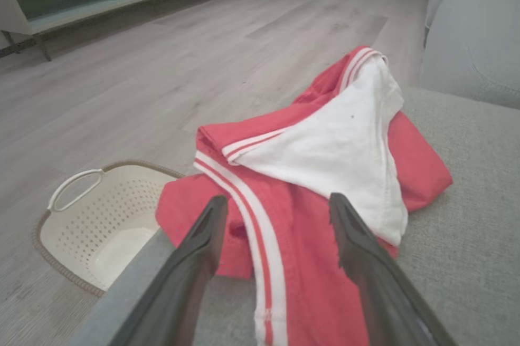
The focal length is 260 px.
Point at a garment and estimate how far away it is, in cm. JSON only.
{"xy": [320, 152], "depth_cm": 17.0}
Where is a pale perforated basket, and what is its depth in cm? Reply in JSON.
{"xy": [97, 215], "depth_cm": 53.3}
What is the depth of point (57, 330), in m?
0.450
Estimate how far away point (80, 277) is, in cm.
36.9
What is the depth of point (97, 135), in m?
0.856
